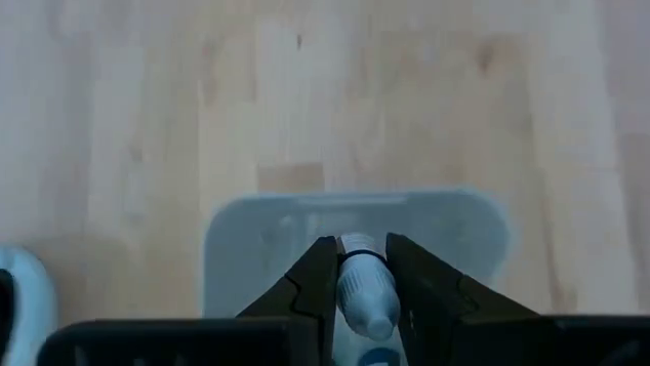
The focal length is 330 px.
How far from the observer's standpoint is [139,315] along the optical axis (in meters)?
0.24

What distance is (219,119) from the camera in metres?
0.25

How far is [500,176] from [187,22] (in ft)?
0.84

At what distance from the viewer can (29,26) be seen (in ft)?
0.94

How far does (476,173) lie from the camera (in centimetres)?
21.4

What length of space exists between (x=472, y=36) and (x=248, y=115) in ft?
0.54

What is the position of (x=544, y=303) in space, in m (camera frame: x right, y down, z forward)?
(0.135, 0.074, 0.200)

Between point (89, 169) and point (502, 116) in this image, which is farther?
point (89, 169)

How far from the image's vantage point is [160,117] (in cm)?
25.6

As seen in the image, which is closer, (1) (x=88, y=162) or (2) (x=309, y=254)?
(2) (x=309, y=254)

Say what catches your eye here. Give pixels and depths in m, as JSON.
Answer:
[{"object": "small bottle", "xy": [363, 287], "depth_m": 0.081}]

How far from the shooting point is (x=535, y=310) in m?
0.20

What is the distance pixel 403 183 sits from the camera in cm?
22.1

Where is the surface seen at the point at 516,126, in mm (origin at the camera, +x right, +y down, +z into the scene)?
(124, -37, 214)

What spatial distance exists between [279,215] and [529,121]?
176mm

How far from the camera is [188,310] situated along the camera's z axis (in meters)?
0.24

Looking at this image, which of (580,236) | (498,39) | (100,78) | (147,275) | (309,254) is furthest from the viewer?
(100,78)

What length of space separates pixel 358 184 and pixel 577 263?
143 mm
